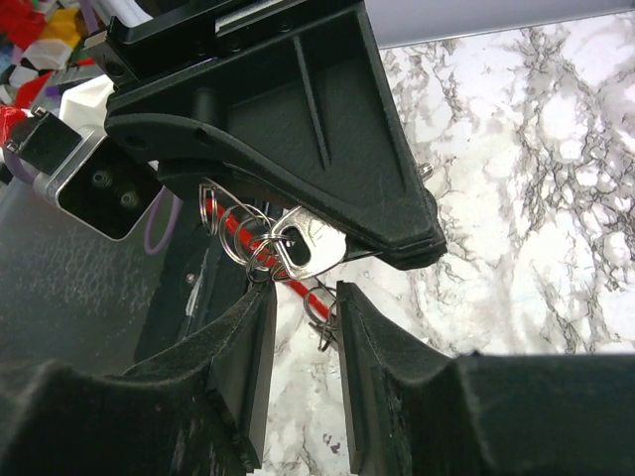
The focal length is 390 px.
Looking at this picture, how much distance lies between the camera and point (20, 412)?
3.2 centimetres

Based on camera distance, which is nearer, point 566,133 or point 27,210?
point 566,133

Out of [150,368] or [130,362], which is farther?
[130,362]

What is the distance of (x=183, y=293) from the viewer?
19.12 inches

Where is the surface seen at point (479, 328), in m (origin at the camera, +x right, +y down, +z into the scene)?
(0.157, 0.087, 0.382)

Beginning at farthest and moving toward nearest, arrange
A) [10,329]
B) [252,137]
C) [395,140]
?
1. [10,329]
2. [252,137]
3. [395,140]

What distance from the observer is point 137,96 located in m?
0.138

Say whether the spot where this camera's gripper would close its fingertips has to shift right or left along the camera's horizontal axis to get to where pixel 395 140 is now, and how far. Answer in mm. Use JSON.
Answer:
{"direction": "right", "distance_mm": 27}

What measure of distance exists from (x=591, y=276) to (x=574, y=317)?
0.162 ft

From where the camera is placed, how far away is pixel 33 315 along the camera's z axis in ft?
1.731

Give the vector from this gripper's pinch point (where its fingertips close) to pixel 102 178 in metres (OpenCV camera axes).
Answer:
(-0.095, -0.048, 0.030)

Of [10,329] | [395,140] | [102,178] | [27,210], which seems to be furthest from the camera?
[27,210]

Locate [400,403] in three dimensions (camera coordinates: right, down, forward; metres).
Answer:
(0.009, 0.019, 0.045)

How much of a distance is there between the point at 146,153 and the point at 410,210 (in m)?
0.106

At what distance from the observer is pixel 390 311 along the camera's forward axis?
0.412 metres

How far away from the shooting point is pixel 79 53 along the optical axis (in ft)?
6.410

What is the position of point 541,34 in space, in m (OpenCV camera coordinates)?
(0.328, -0.307, 0.570)

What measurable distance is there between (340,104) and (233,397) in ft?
0.296

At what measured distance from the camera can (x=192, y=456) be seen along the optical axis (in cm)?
6.6

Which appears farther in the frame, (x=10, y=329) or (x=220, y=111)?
(x=10, y=329)

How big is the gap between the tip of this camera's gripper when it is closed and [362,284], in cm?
29.4

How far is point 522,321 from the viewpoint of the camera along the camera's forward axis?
376 mm

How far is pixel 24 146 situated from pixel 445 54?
23.50 inches

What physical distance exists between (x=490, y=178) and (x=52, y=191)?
1.450ft

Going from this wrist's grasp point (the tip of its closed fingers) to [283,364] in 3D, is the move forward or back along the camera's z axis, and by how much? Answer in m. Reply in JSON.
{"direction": "forward", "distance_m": 0.263}

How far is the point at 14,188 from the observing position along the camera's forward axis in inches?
27.27
